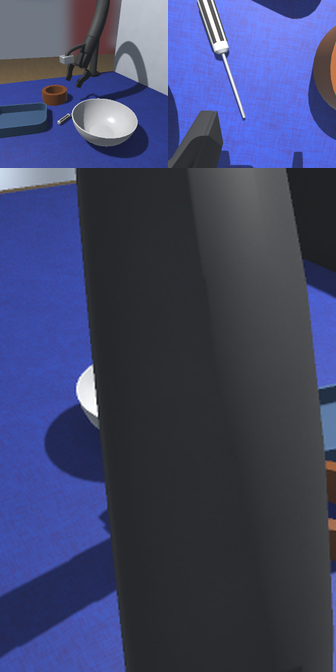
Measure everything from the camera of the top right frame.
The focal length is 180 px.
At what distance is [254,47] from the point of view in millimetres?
183

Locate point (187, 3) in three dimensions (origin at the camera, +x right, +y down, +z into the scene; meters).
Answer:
(-0.063, -0.079, 0.184)

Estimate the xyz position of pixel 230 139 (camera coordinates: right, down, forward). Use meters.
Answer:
(-0.022, 0.059, 0.193)

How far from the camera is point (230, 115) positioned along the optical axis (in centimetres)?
19.0

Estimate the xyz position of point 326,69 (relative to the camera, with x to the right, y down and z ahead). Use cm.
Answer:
(6.1, -1.2, 14.2)

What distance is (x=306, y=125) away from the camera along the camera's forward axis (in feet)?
0.611

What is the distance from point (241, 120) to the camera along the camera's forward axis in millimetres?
190

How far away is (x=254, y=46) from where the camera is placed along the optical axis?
18.3 cm

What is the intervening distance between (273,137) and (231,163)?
0.170 feet

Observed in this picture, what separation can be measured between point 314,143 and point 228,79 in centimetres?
11.4

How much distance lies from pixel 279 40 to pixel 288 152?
118 mm

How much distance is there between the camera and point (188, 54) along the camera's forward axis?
18.8 centimetres

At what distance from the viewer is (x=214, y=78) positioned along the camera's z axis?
18.8cm

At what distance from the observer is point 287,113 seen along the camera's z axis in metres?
0.186

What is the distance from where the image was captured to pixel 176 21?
186 mm
